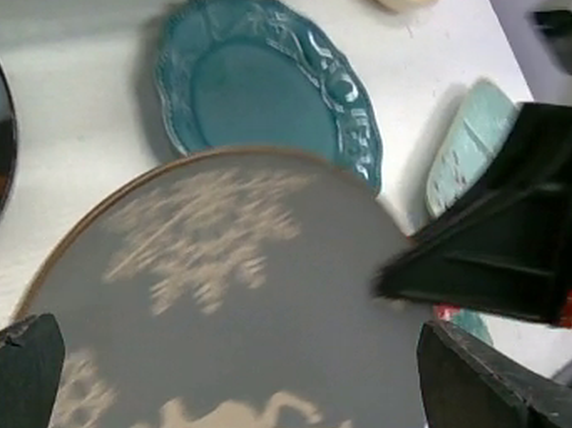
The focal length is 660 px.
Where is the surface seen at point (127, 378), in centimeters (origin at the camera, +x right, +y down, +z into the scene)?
(-5.8, 6.1, 23.7)

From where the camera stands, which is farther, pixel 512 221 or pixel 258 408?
pixel 512 221

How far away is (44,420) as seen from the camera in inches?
5.39

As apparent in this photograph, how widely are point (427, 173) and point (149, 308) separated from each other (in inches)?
16.58

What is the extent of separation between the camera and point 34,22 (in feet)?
1.355

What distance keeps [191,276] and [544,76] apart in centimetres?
71.1

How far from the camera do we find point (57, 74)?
41.1cm

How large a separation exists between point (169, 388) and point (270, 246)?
7.2 centimetres

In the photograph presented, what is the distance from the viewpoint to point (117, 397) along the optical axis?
0.768 feet

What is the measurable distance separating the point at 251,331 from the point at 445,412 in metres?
0.154

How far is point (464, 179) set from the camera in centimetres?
63.7

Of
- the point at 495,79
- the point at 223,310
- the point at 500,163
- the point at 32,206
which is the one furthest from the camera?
the point at 495,79

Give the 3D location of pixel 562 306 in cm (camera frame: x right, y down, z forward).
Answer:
(13.0, 4.4, 31.0)

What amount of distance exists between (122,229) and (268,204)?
6.6 cm

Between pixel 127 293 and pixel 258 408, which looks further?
pixel 258 408

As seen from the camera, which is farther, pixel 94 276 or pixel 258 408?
pixel 258 408

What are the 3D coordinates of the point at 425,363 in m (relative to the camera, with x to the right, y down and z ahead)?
(0.030, 0.033, 0.143)

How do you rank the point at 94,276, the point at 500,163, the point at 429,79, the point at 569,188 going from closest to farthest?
the point at 94,276, the point at 569,188, the point at 500,163, the point at 429,79

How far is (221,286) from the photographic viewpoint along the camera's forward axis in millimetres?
264

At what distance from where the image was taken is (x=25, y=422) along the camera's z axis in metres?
0.126

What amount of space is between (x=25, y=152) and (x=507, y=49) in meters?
0.605

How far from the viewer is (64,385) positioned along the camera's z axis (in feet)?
0.724

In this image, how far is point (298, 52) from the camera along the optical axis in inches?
21.15
